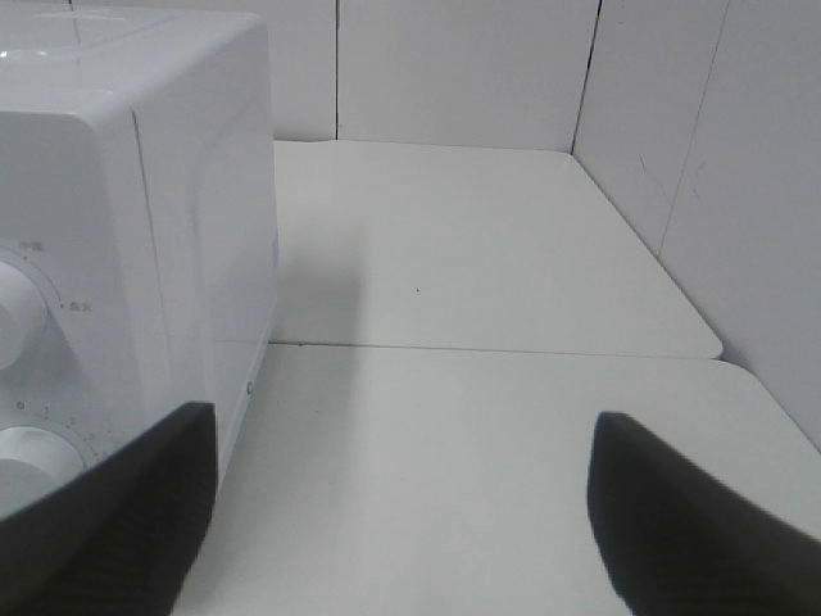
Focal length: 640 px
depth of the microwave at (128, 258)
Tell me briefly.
Looks like 8.9 inches.

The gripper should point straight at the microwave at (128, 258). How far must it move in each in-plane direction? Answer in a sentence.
Adjust 3.8 inches to the left and 0.0 inches up.

